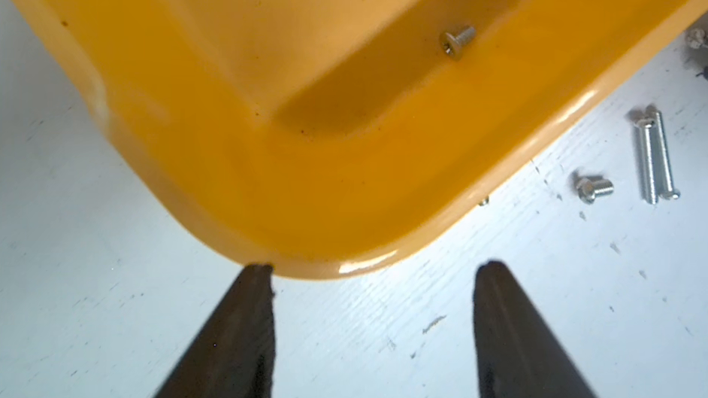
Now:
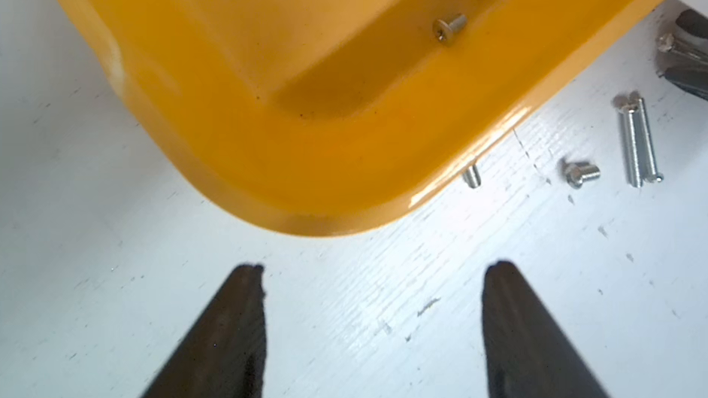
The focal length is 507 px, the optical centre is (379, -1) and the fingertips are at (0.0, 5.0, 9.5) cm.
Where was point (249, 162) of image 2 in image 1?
[246, 193]
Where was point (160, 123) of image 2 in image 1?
[147, 162]
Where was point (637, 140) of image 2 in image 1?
[653, 156]
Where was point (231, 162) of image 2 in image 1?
[225, 198]
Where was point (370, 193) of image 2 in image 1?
[373, 230]
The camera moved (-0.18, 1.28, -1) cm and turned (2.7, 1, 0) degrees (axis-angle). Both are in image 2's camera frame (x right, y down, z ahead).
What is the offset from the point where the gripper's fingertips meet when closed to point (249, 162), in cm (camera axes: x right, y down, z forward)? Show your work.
Match in image 1: (246, 193)
Lens distortion: small
Without the rotation = (246, 193) rotated by (-2.7, -1, 0) degrees = (234, 222)
Parallax in y = 222 - 162 = 60 px
Pixels from centre = 222 - (-1) = 223 px
Depth = (focal length * move down - pixels from centre * move ahead) / parallax = (507 * 1.28 - 223 * (-1)) / 60 = (648.96 - (-223)) / 60 = 871.96 / 60 = 14.5 cm
Right of the camera ~ -3.7 cm
Down from the camera ~ 4.4 cm
Offset = (right, down, depth) - fingertips = (-3.7, 4.4, 14.5) - (0.0, 5.0, 9.5) = (-3.7, -0.6, 5.0) cm
Between the fingers? no
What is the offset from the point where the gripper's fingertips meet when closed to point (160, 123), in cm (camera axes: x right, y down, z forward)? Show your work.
Match in image 1: (147, 162)
Lens distortion: small
Without the rotation = (147, 162) rotated by (-2.7, -1, 0) degrees = (132, 190)
Parallax in y = 190 - 123 = 67 px
Pixels from centre = 190 - (-1) = 191 px
Depth = (focal length * move down - pixels from centre * move ahead) / parallax = (507 * 1.28 - 191 * (-1)) / 67 = (648.96 - (-191)) / 67 = 839.96 / 67 = 12.5 cm
Right of the camera ~ -5.4 cm
Down from the camera ~ 2.9 cm
Offset = (right, down, depth) - fingertips = (-5.4, 2.9, 12.5) - (0.0, 5.0, 9.5) = (-5.4, -2.1, 3.0) cm
Between the fingers? no
